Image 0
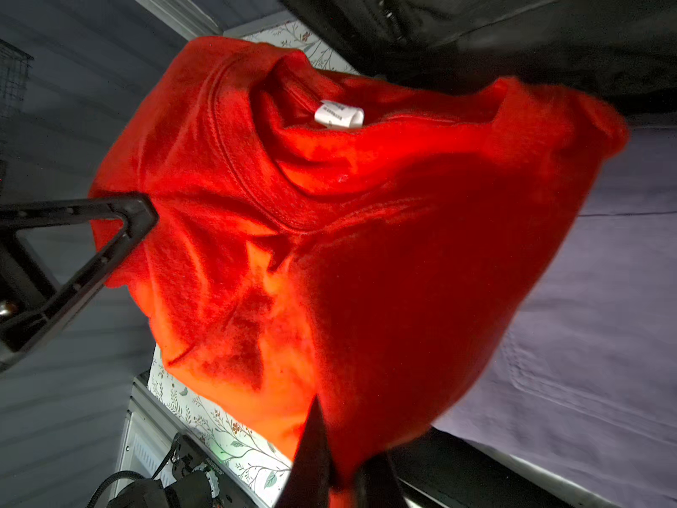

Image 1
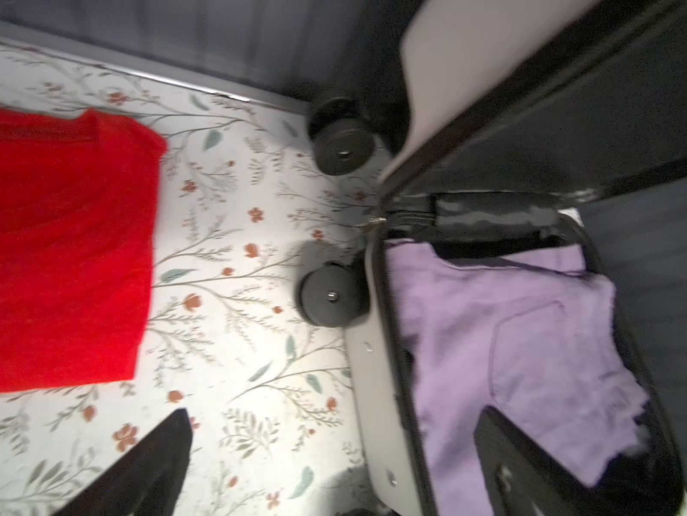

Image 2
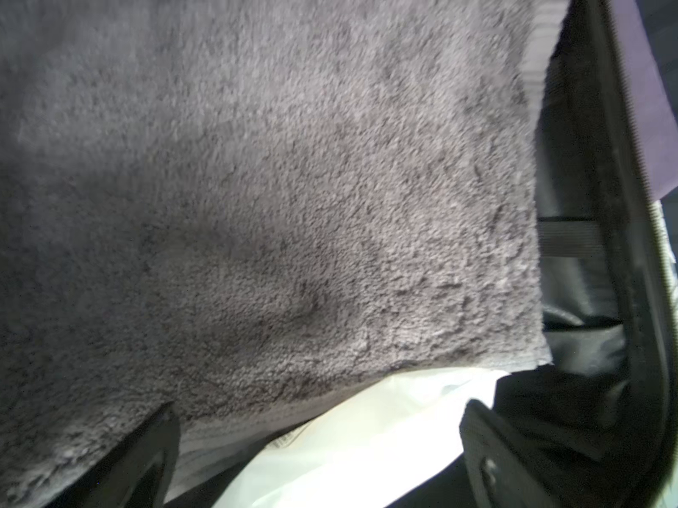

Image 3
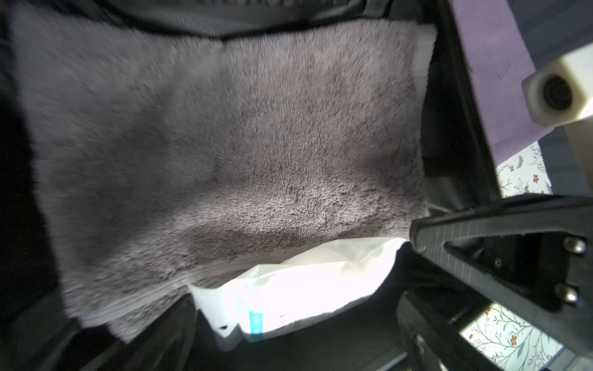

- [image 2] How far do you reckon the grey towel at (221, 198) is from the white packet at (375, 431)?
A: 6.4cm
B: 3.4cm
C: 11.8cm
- C
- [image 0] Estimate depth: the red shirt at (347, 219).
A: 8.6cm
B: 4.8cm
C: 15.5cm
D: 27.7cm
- C
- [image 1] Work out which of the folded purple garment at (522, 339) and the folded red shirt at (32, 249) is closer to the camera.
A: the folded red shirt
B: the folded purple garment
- A
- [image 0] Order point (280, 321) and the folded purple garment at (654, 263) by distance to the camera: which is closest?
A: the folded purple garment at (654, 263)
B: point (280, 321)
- B
